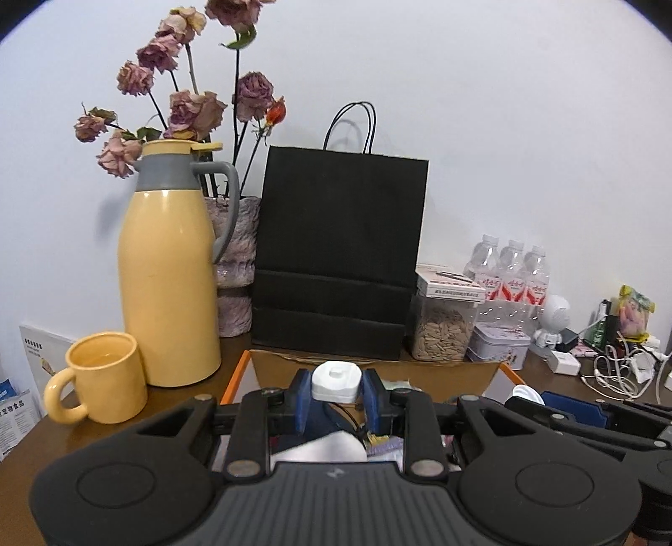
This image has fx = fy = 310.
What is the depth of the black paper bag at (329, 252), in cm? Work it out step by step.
Actual size ≈ 25.1 cm
Opposite edges: (256, 245), (416, 261)
Apparent size = √((416 − 256)² + (261 − 245)²) = 161 px
Depth = focal length × actual size ÷ apparent size = 310 × 25.1 ÷ 161 = 48.3 cm
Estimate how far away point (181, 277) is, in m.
0.337
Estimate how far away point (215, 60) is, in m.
0.460
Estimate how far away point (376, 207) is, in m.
0.452
